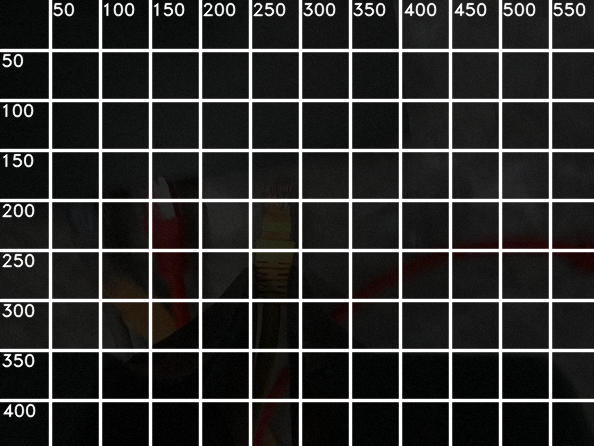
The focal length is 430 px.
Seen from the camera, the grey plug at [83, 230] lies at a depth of 154 mm.
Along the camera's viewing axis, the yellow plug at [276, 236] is 141 mm out.
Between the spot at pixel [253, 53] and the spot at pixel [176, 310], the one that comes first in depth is the spot at pixel [253, 53].
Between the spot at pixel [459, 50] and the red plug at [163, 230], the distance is 118 mm.
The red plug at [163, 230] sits 147 mm from the camera.
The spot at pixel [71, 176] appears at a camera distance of 140 mm.
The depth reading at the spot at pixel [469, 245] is 154 mm.
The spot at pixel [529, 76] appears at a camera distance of 144 mm.
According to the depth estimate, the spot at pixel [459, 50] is 145 mm from the camera.
